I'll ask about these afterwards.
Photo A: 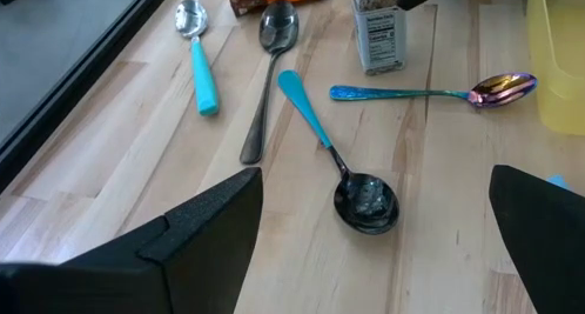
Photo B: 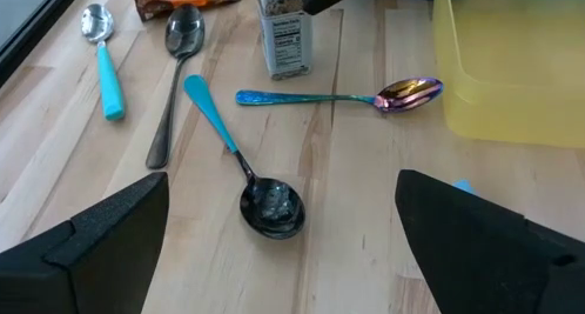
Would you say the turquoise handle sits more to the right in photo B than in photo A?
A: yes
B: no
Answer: B
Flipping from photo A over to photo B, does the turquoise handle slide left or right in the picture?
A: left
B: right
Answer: A
